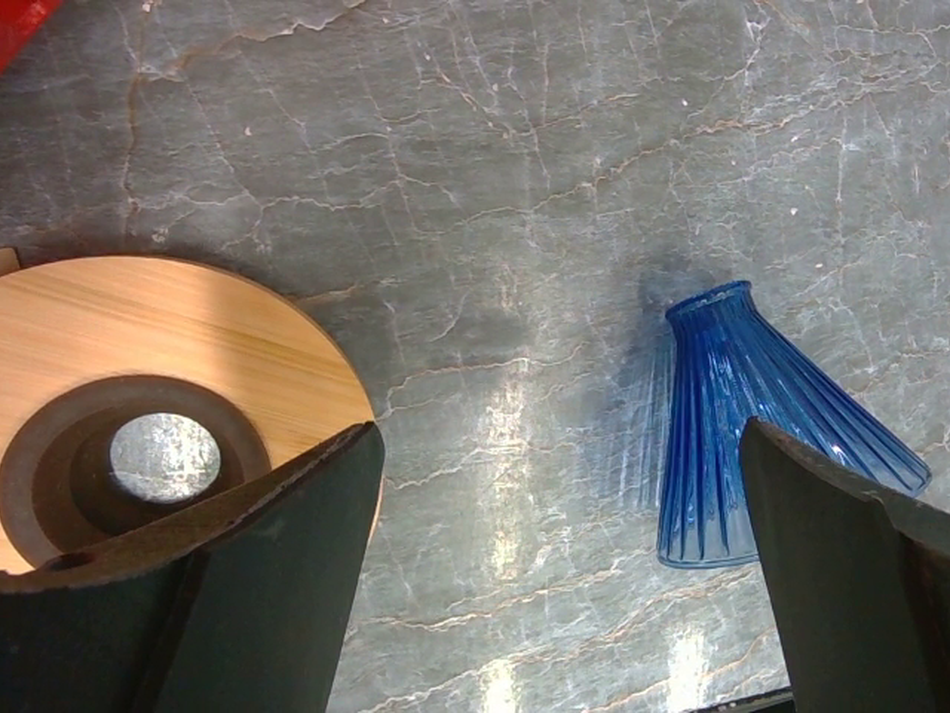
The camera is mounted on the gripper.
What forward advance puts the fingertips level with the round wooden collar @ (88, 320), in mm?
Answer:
25 millimeters
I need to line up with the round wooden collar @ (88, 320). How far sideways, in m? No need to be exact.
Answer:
0.11 meters to the left
